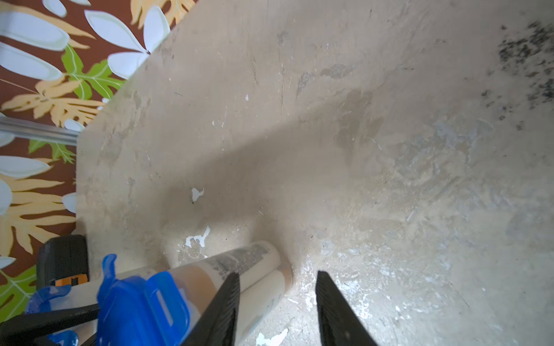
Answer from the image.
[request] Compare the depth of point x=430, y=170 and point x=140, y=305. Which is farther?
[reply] Point x=430, y=170.
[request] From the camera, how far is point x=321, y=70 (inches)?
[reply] 8.8 inches.
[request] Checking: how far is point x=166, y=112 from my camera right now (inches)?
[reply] 15.1 inches.
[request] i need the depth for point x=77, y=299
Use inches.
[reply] 9.3 inches.
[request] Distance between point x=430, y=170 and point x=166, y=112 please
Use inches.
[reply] 16.7 inches.
